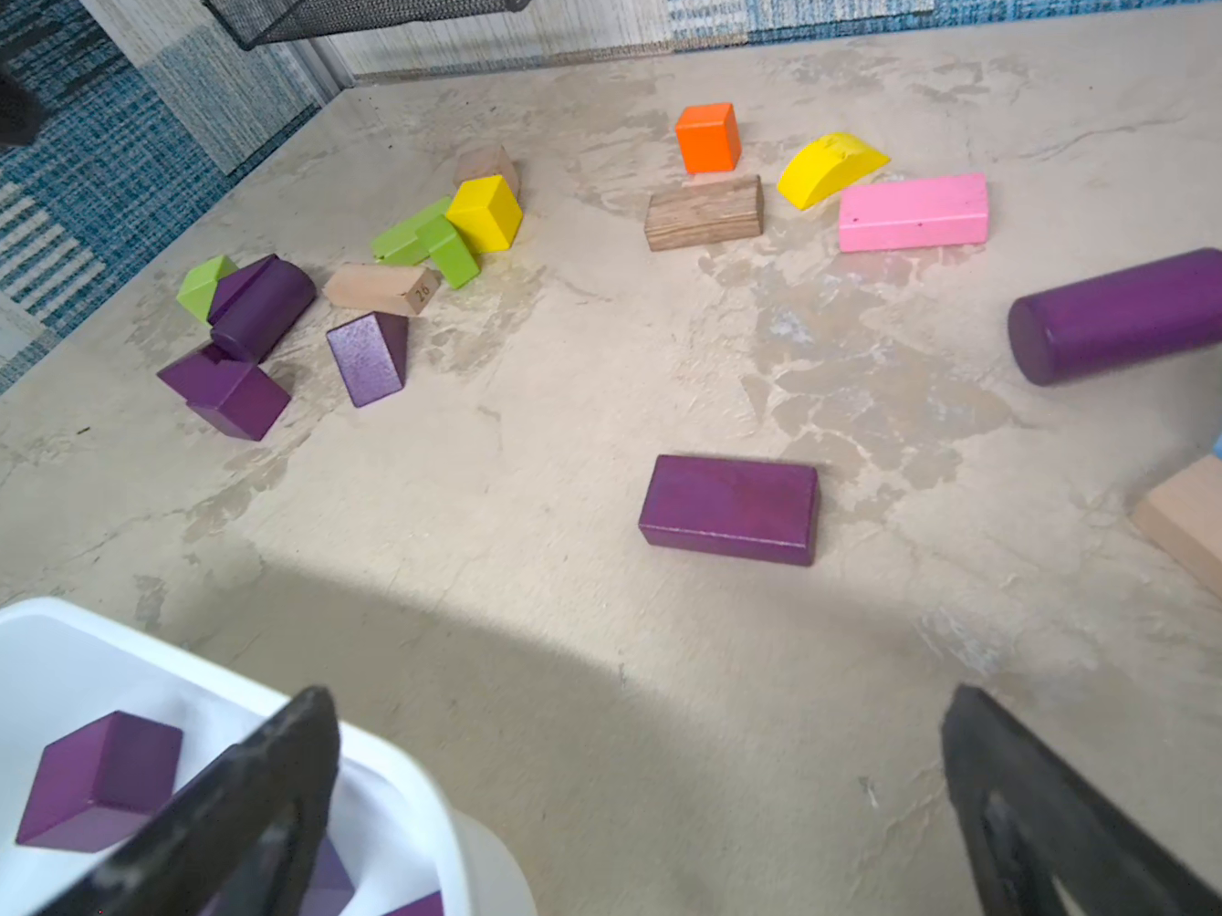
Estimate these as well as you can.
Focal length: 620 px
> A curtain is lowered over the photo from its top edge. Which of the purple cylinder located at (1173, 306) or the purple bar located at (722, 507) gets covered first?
the purple cylinder
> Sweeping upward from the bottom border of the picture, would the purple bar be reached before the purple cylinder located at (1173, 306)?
yes
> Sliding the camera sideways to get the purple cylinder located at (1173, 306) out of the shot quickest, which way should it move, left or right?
left
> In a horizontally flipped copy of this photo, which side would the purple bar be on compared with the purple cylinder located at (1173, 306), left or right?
right
